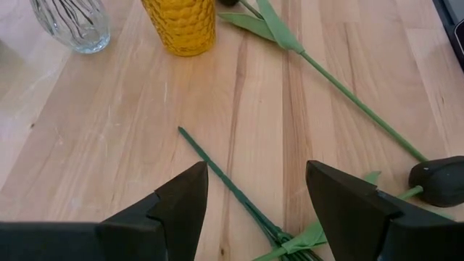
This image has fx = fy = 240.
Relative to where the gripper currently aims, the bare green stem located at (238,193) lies 6 mm left and 55 mm down.
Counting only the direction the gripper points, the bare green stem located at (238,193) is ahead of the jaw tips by 64 mm.
